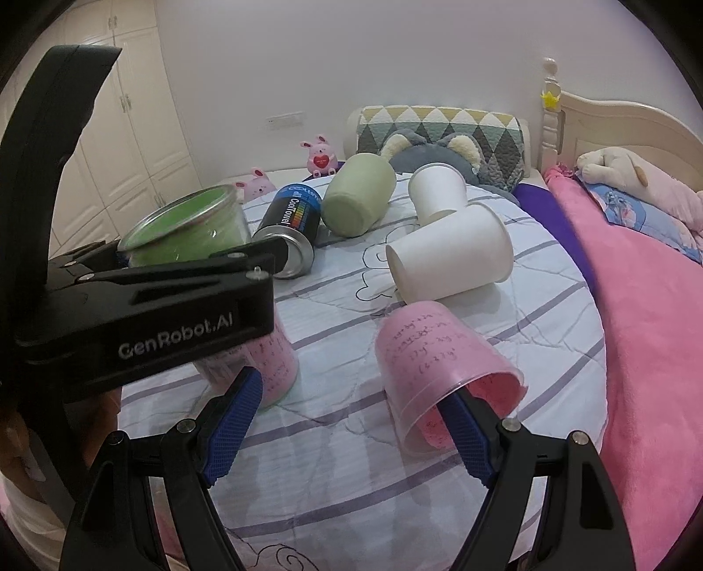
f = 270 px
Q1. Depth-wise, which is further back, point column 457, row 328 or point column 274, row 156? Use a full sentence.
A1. Of point column 457, row 328 and point column 274, row 156, the one with the larger depth is point column 274, row 156.

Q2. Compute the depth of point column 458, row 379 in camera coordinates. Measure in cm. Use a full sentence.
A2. The estimated depth of point column 458, row 379 from the camera is 9.5 centimeters.

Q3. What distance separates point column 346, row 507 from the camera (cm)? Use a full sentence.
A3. Measured from the camera, point column 346, row 507 is 11.3 centimeters away.

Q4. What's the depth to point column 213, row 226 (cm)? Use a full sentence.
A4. Looking through the camera, point column 213, row 226 is about 9.4 centimeters away.

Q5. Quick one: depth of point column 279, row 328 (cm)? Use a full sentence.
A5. Point column 279, row 328 lies at roughly 16.1 centimeters from the camera.

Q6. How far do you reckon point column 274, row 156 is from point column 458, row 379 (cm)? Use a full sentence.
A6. The 3D distance between point column 274, row 156 and point column 458, row 379 comes to 166.0 centimeters.

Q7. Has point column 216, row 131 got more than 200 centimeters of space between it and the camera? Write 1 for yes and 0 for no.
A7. 0

